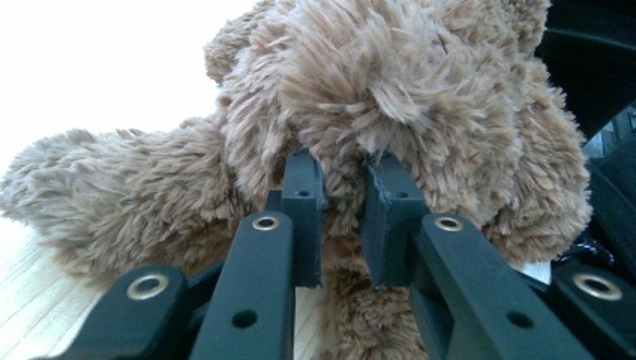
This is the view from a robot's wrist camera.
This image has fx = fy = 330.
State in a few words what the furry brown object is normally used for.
Playing and cuddling
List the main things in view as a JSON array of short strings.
["brown plush toy", "black gripper", "light wooden surface"]
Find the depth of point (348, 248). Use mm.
About 114 mm
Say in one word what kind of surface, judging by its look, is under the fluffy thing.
Wood
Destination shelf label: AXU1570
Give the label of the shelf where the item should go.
AXU1570
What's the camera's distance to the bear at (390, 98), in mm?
About 99 mm
